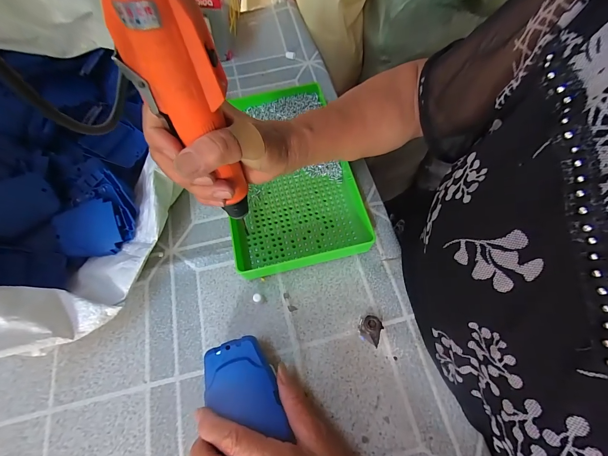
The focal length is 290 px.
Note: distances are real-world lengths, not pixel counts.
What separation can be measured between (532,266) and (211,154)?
0.205m

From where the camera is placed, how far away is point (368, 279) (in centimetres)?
31.4

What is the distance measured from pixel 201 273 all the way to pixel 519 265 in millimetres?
288

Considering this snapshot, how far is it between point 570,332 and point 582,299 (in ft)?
0.064

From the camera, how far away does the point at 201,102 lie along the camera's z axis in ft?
0.554

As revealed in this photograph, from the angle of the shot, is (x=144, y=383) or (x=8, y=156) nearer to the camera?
(x=144, y=383)

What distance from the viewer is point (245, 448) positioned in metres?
0.205

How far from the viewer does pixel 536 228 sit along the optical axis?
169 millimetres

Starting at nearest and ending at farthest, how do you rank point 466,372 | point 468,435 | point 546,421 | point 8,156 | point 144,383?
1. point 546,421
2. point 466,372
3. point 468,435
4. point 144,383
5. point 8,156

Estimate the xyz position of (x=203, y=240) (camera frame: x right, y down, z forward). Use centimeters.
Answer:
(-11.9, 1.5, 34.0)

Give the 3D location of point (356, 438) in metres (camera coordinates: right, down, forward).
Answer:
(0.046, 0.186, 0.255)

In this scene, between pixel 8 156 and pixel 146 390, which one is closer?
pixel 146 390

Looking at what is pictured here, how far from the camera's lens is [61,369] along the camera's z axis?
0.278 metres

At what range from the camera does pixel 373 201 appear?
35.3 centimetres

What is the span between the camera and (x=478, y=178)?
20.7 cm

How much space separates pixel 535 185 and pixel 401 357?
0.625ft

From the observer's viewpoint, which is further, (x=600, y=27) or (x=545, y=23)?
(x=545, y=23)

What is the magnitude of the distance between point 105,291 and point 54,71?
0.247 metres

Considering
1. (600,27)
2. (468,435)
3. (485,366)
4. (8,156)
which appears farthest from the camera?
(8,156)

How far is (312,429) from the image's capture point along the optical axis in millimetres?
230

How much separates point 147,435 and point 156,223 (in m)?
0.194

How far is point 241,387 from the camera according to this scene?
0.802ft

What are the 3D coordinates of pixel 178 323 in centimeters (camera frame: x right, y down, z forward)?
(-13.0, 9.9, 30.0)
